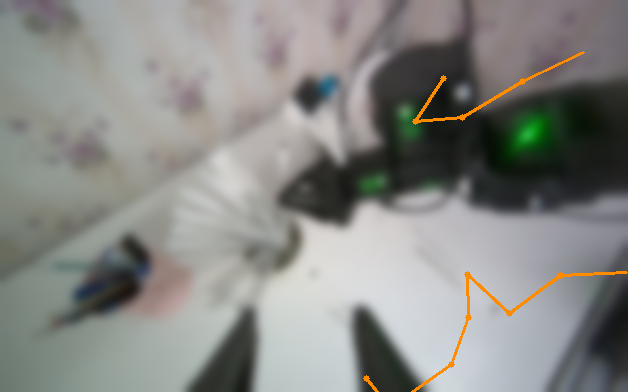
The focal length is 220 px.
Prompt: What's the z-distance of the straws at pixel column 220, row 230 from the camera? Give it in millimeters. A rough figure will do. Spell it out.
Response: Two hundred ninety-nine millimetres

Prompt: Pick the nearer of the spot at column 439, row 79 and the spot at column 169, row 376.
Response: The spot at column 439, row 79

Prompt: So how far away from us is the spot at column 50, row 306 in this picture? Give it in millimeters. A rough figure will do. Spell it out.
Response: Three hundred ninety-four millimetres

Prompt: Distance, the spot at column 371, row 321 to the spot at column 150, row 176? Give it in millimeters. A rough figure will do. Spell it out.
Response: Six hundred three millimetres

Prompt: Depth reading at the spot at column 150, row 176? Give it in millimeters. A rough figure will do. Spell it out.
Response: Five hundred twenty-five millimetres

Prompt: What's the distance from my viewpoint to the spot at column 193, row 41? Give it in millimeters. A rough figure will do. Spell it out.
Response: Four hundred twenty-three millimetres

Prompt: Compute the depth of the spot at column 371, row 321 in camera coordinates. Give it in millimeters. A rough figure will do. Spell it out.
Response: Eighty-three millimetres

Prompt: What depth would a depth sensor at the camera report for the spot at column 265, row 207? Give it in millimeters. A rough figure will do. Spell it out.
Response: Three hundred twenty-seven millimetres

